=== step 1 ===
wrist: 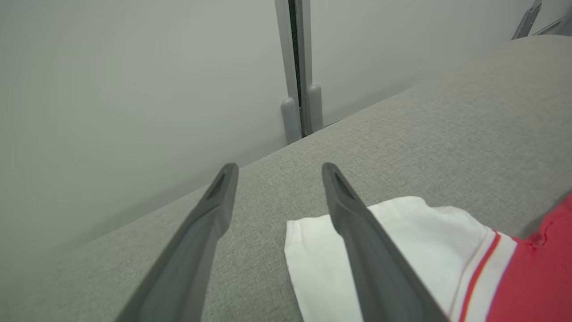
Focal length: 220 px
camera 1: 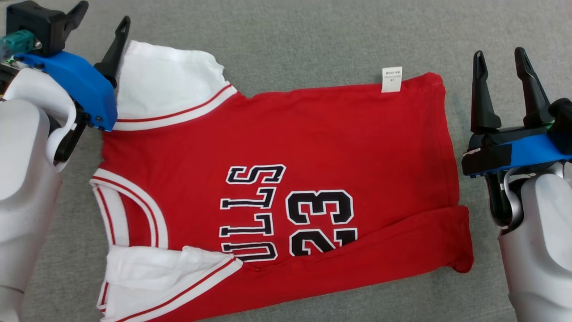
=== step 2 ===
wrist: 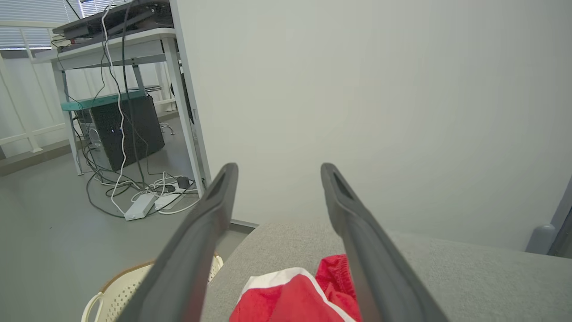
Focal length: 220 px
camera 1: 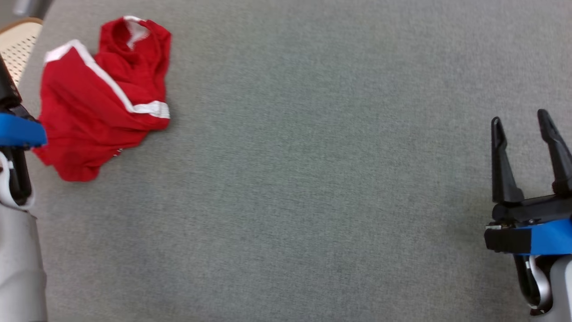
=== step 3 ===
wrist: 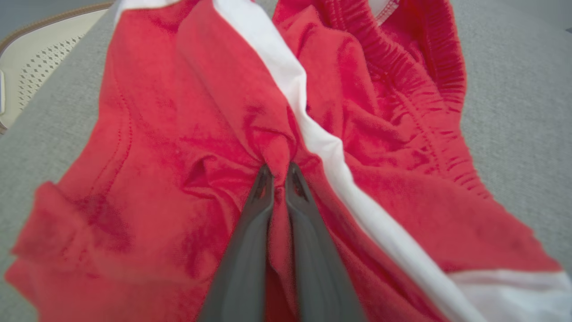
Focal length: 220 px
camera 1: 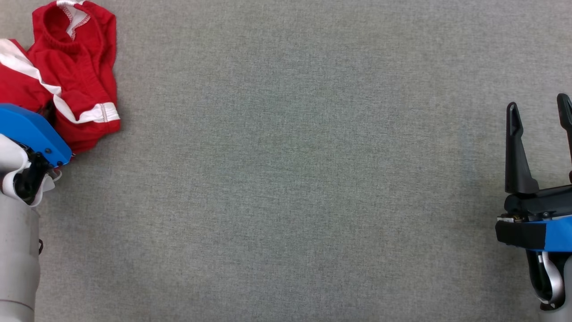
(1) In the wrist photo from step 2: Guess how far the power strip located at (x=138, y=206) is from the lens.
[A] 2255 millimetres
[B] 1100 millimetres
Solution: B
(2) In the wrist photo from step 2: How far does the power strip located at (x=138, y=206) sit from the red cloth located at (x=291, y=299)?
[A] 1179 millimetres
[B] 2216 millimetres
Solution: A
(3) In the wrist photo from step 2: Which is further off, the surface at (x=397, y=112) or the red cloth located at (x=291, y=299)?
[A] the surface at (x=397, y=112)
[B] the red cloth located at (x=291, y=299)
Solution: A
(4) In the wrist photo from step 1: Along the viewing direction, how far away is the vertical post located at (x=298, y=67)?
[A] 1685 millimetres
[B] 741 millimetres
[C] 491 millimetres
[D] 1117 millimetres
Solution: C
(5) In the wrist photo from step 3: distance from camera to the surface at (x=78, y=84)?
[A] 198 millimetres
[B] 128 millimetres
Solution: B
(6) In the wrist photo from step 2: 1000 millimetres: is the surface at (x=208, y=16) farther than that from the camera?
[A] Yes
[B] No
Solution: B
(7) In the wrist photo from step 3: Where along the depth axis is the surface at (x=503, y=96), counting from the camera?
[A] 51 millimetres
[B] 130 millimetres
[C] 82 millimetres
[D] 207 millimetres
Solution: B
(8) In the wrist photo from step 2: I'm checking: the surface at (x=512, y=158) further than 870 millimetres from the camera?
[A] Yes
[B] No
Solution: B
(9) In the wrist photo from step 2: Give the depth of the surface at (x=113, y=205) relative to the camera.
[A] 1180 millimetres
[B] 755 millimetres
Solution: A
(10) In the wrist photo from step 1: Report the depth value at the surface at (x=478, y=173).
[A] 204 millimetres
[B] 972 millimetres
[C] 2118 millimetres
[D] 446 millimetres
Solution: A
